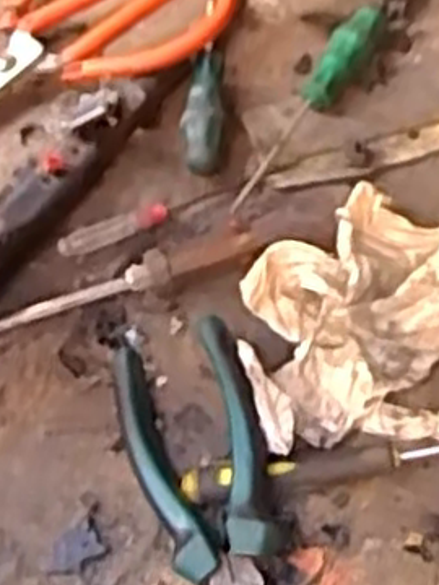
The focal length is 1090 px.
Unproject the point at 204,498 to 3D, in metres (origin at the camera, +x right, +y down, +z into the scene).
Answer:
(-0.006, 0.085, 0.445)

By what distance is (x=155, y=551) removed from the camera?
17.12 inches

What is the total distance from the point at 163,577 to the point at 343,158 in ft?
0.744

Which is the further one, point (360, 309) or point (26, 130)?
point (26, 130)

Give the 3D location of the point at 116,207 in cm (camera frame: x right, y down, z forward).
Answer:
(-5.0, -4.1, 53.0)

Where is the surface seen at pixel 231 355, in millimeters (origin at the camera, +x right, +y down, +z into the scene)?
(5, 26, 446)

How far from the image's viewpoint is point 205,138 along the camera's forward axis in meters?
0.527

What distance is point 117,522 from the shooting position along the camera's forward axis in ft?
1.442

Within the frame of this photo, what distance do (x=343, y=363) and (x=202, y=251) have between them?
0.086 metres

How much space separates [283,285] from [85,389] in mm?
98

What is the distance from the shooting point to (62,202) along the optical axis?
0.509 metres

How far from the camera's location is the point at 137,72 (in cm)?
54.9

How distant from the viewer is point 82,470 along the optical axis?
45.4cm

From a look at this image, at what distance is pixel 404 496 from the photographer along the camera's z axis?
0.449 m

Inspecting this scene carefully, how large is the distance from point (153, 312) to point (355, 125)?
0.472 ft

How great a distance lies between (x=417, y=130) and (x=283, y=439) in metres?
0.194

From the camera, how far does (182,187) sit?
535 mm

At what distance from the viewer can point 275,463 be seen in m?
0.438

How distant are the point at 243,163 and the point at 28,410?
0.166 m
